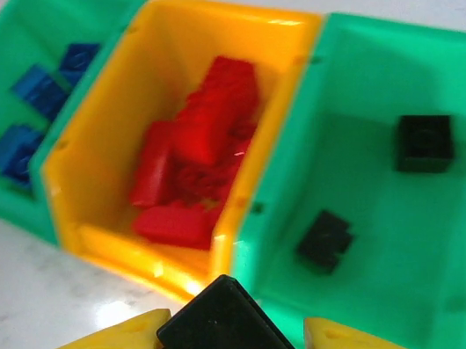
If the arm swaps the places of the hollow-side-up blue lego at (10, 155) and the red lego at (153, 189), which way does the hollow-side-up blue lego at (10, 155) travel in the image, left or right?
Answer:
right
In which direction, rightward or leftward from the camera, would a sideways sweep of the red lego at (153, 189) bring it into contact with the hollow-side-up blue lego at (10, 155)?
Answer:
leftward
